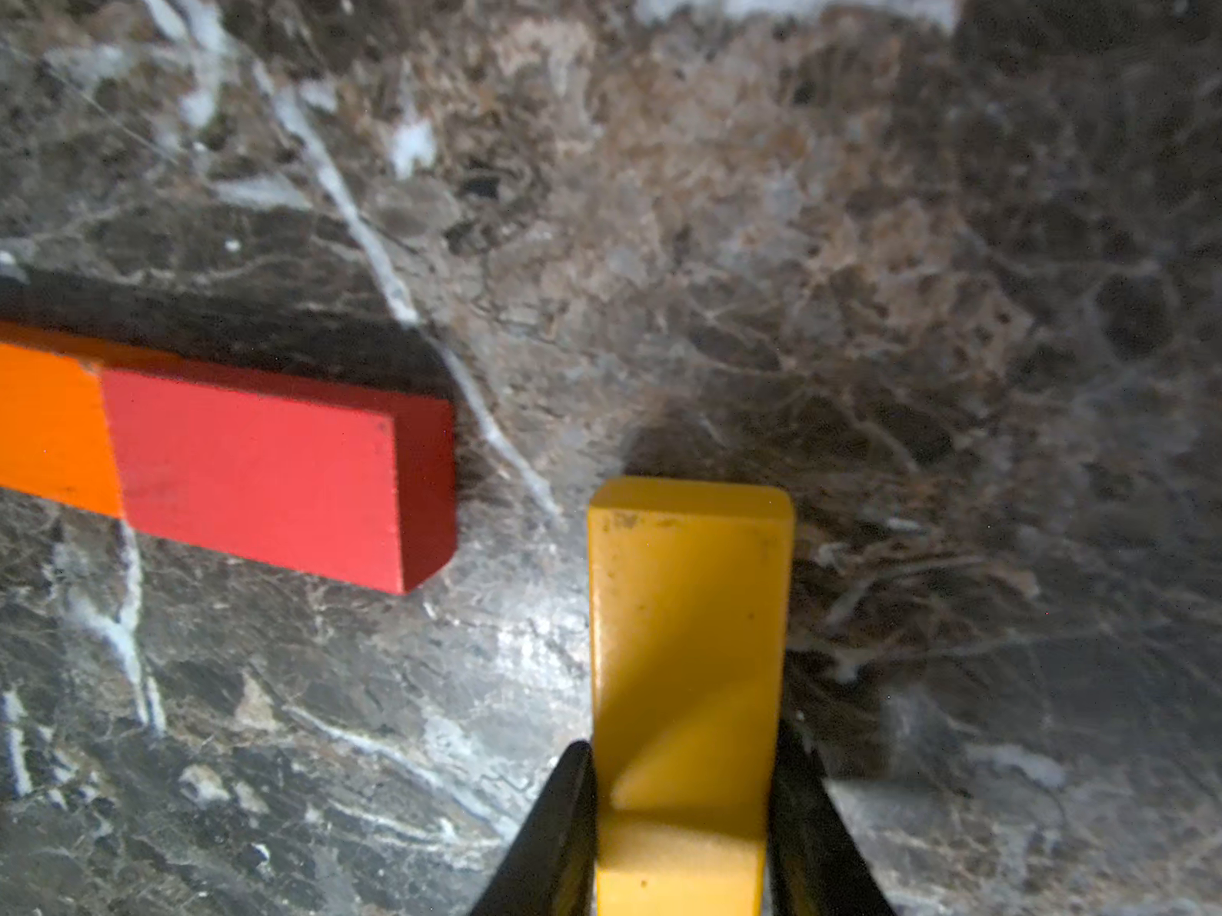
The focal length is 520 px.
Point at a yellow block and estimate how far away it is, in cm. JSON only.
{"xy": [689, 545], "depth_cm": 7.3}
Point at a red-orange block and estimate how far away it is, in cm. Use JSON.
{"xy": [274, 468], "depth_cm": 8.7}
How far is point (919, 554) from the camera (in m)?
0.082
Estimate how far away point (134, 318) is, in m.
0.104
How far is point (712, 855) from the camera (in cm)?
8.6
